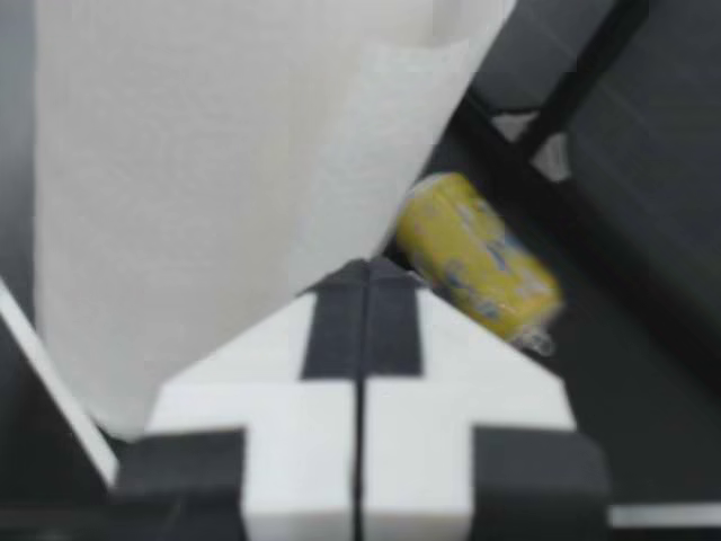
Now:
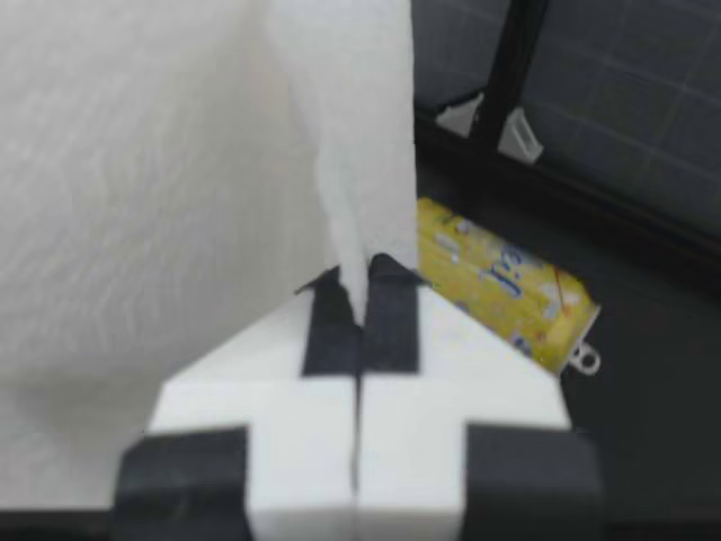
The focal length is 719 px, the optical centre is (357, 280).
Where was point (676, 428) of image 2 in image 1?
[584, 416]
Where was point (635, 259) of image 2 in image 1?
[607, 286]
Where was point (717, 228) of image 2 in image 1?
[682, 287]
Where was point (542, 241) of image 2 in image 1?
[538, 245]
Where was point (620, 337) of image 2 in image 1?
[569, 337]
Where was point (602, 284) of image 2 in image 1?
[572, 295]
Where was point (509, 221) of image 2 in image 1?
[519, 220]
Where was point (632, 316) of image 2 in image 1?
[586, 326]
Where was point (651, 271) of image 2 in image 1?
[615, 299]
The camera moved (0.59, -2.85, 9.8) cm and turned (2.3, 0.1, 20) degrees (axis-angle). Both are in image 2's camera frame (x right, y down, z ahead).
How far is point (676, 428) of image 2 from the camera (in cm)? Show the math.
Same point in image 1: (584, 416)
Lens distortion: small
Without the rotation = (584, 416) rotated by (-2.3, -0.1, -20) degrees = (622, 359)
Disparity in y = 359 − 428 = -69 px
Pixels from centre = 359 − 280 = 79 px
Depth = (focal length × move down − pixels from centre × move ahead) / disparity = (719 × (-2.85) − 79 × 9.8) / (-69) = (-2049.15 − 774.2) / (-69) = -2823.35 / (-69) = 40.9 cm
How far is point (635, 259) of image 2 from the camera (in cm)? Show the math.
Same point in image 1: (607, 286)
Lens distortion: small
Without the rotation = (607, 286) rotated by (-2.3, -0.1, -20) degrees = (597, 229)
Disparity in x = 597 − 635 = -38 px
Pixels from centre = 597 − 357 = 240 px
Depth = (focal length × move right − pixels from centre × move ahead) / disparity = (719 × 0.59 − 240 × 9.8) / (-38) = (424.21 − 2352) / (-38) = -1927.79 / (-38) = 50.7 cm
